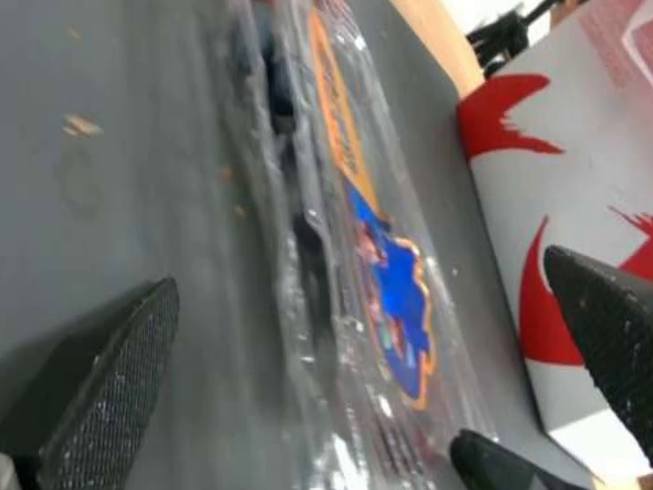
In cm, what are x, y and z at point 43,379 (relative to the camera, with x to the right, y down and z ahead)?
(-5.1, 1.8, 7.7)

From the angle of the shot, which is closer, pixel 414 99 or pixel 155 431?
pixel 155 431

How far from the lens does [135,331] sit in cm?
9.2

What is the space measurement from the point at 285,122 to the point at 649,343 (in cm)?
14.3

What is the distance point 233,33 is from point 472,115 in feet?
1.181

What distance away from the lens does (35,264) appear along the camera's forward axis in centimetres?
10.4

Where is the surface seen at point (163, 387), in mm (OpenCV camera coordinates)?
(-45, 29, 120)

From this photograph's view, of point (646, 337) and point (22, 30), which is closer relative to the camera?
point (646, 337)

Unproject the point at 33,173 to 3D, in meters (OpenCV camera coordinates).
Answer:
(-0.076, -0.014, 0.110)

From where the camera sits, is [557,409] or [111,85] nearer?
[111,85]

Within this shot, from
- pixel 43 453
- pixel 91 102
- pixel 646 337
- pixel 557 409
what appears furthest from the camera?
pixel 557 409

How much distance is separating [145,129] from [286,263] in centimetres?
6.4

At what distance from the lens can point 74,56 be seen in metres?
0.131

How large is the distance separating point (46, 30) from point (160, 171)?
0.044m

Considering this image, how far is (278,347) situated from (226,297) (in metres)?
0.025

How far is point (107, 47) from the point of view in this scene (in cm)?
14.2

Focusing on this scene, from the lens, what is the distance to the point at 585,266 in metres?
0.104

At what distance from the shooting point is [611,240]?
0.347 m

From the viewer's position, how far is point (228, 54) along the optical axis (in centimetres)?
19.5

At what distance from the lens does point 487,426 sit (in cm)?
28.2

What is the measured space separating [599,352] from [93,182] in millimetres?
134

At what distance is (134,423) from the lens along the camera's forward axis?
0.091 metres

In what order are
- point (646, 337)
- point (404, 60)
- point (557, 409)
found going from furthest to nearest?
point (404, 60)
point (557, 409)
point (646, 337)
